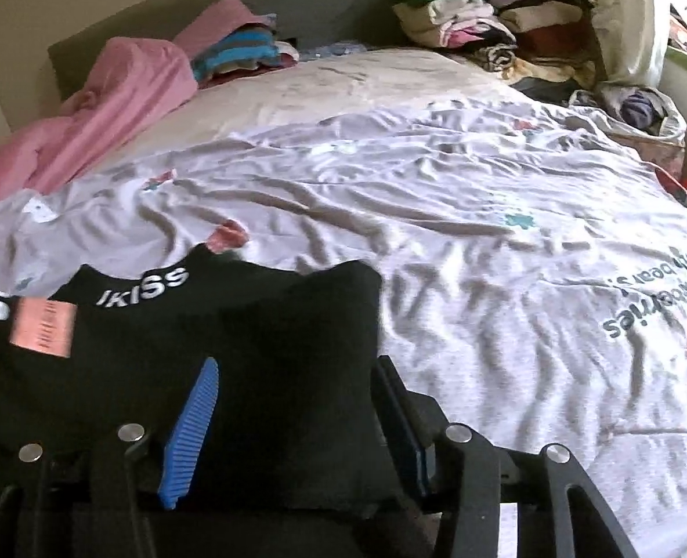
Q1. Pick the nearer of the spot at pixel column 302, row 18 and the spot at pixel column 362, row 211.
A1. spot at pixel column 362, row 211

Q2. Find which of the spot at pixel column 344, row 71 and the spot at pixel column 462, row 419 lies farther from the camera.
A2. spot at pixel column 344, row 71

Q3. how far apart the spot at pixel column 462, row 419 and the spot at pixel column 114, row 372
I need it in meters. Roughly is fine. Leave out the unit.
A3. 0.22

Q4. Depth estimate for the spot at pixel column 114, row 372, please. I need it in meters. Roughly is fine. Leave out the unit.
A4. 0.20

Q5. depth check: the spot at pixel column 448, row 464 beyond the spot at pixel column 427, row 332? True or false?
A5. false

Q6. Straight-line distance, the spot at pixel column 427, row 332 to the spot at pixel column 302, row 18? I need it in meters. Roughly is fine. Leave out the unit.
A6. 1.84

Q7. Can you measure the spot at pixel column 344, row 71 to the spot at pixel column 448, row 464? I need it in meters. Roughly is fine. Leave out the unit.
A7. 1.21

